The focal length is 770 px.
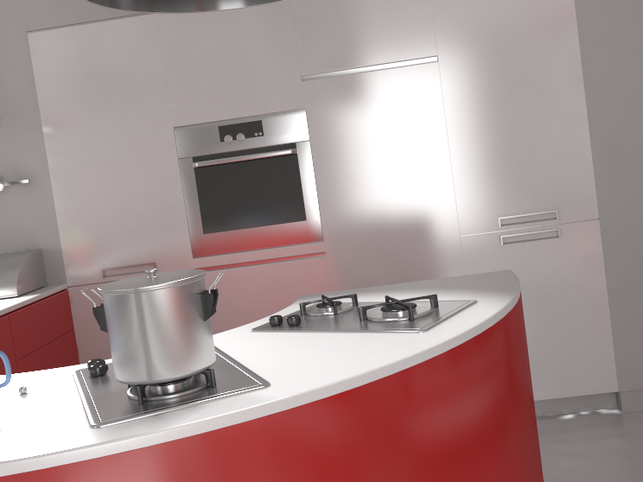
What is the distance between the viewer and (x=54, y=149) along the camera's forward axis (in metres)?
3.45

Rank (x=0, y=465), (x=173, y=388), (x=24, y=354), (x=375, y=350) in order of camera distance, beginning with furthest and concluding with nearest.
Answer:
(x=24, y=354)
(x=375, y=350)
(x=173, y=388)
(x=0, y=465)

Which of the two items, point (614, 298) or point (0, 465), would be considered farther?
point (614, 298)

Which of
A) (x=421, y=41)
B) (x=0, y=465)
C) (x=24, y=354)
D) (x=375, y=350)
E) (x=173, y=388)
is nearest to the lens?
(x=0, y=465)

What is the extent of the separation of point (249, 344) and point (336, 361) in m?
0.31

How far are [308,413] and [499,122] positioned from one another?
7.77 feet

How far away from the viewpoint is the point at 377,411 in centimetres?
133

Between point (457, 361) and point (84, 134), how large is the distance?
2.46 meters

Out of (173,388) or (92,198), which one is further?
(92,198)

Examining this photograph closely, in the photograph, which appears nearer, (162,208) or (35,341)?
(35,341)

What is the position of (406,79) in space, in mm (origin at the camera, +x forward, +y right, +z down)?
(3340, 371, -707)

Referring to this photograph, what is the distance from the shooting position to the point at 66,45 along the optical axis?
11.1 feet

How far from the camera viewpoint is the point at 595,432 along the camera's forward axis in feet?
10.6

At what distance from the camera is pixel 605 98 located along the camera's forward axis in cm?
330

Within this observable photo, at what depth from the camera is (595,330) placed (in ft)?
11.2

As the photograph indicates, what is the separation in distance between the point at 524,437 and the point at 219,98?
216cm

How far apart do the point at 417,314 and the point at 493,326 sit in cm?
16

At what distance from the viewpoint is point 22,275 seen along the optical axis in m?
3.27

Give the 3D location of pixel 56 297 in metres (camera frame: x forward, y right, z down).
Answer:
(3.37, -1.17, 0.25)

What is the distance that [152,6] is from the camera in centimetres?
177

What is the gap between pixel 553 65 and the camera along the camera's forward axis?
330cm

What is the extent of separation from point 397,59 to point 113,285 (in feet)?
7.55

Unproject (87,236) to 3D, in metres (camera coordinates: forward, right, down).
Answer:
(3.48, -1.07, -0.02)
